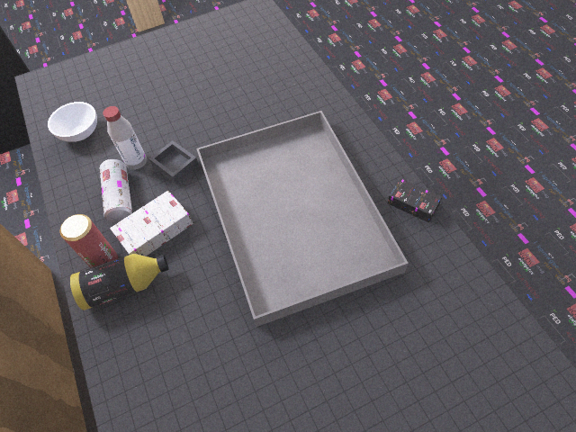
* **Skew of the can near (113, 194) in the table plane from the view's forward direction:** 12°
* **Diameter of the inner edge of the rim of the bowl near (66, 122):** 9.8 centimeters
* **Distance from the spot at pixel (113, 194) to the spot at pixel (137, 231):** 9.7 centimeters
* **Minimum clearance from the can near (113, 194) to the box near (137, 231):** 1.3 centimeters
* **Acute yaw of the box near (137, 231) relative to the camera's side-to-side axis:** 40°
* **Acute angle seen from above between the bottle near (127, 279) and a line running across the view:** 20°
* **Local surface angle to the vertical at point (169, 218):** 90°
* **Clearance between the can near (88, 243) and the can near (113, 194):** 5.3 centimeters
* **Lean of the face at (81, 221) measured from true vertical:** 89°
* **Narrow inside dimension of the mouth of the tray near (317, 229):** 27.8 centimeters
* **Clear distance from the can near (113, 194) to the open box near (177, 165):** 5.1 centimeters
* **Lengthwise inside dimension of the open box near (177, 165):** 6.2 centimeters
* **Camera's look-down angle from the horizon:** 57°
